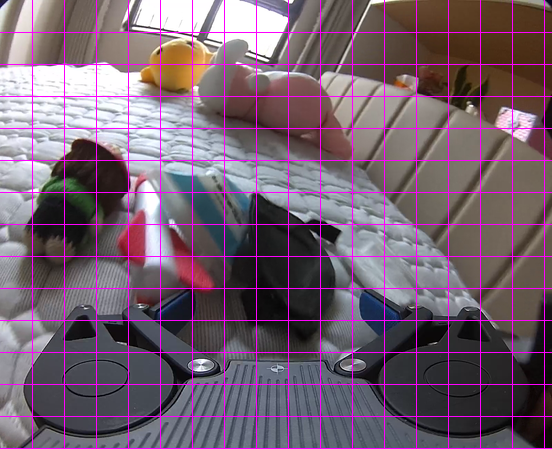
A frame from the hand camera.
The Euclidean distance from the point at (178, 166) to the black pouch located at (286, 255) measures 20.6 centimeters.
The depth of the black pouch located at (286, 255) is 23.0 centimeters.
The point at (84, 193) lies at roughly 15.7 centimeters from the camera.
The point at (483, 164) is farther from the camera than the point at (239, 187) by 7.8 centimeters.
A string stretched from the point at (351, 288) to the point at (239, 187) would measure 19.8 centimeters.
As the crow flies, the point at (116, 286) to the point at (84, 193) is 7.7 centimeters.
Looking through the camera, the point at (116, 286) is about 15.0 centimeters away.
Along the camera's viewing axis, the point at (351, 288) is 25.9 centimeters out.
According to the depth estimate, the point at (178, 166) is 33.0 centimeters from the camera.
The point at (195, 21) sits 147.8 centimeters from the camera.
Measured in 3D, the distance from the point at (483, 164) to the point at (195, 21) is 212.6 centimeters.
